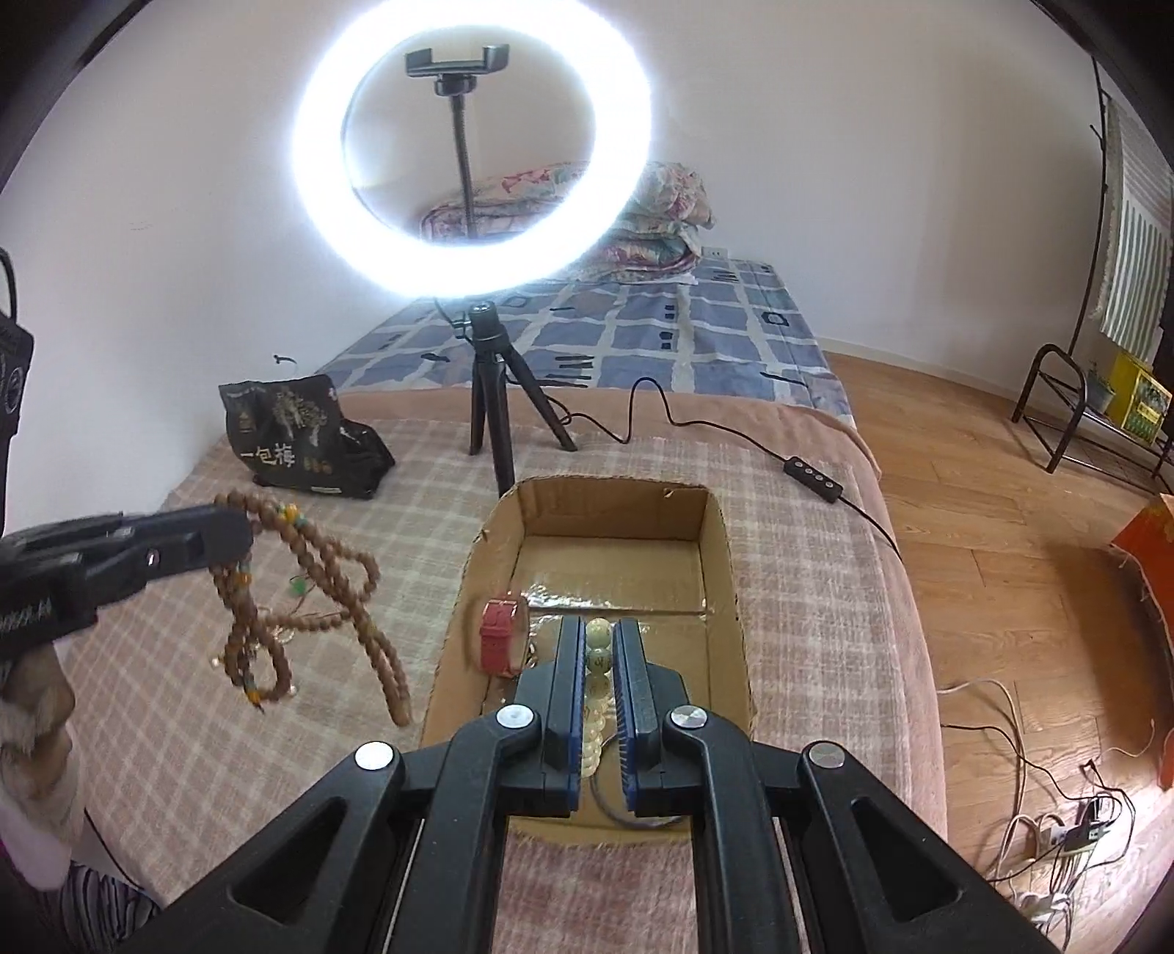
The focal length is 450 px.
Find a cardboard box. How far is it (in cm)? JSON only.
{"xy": [613, 548], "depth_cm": 38.4}
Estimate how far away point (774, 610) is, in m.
0.332
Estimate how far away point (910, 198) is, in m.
0.973
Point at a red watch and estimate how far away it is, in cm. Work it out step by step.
Pixel: (507, 617)
Opposite edges: (499, 675), (508, 595)
Span in the image = √((508 - 499)² + (675 - 595)²) = 81 px
Actual span ≈ 5.2 cm
Depth = focal length × actual span / span in the image = 450 × 5.2 / 81 = 28.9 cm
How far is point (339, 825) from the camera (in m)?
0.052
